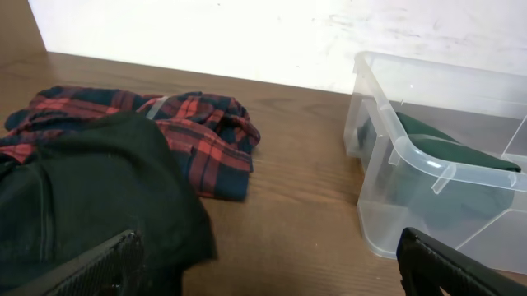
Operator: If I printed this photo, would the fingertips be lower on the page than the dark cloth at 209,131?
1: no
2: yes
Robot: 2
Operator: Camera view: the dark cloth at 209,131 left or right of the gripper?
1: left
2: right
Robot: 1
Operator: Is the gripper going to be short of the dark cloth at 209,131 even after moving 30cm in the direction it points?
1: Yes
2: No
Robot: 2
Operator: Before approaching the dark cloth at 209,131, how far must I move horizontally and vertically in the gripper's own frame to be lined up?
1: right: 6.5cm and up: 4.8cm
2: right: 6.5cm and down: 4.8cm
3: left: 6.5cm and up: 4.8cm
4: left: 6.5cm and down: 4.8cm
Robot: 4
